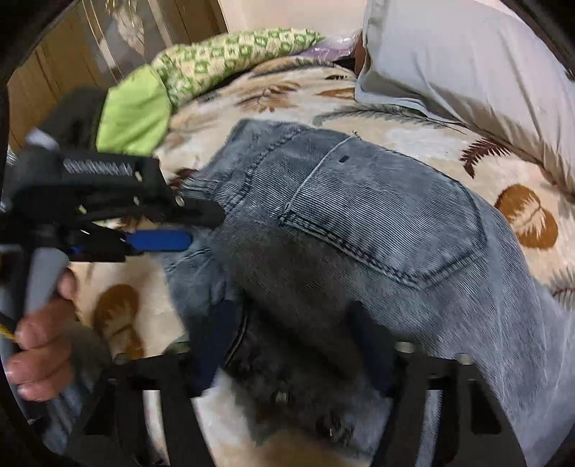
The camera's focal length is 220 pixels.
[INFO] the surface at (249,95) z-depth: 36.3cm
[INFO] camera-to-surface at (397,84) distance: 28.8cm
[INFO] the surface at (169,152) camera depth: 29.1cm
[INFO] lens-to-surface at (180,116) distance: 37.4cm
